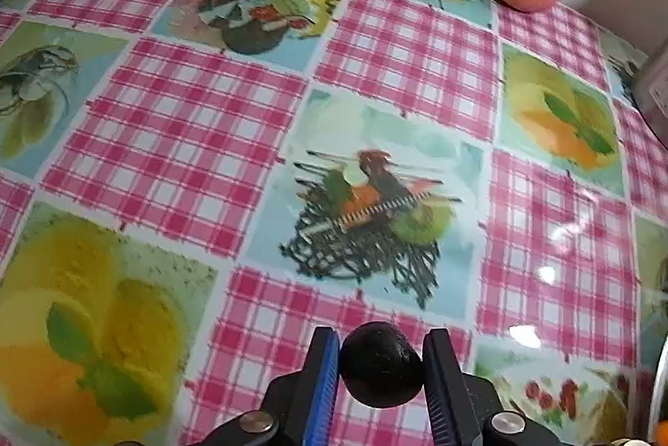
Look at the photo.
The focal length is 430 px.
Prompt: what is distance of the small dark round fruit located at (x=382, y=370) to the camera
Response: about 11.0 cm

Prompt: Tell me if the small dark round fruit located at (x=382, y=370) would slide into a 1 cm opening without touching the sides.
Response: no

